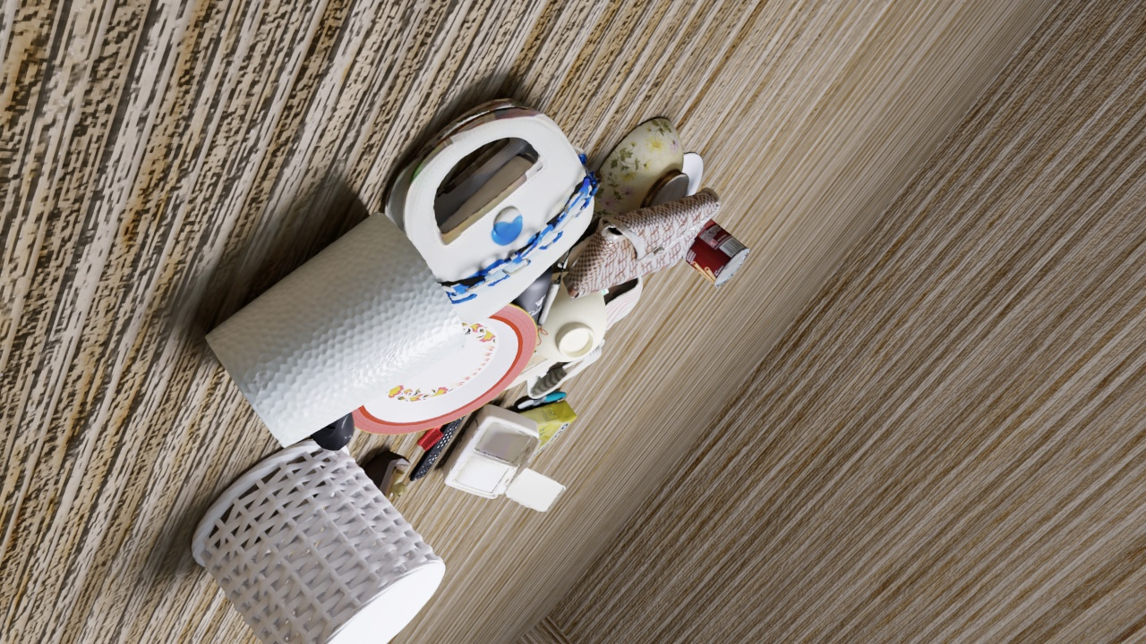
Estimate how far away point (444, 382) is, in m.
0.892
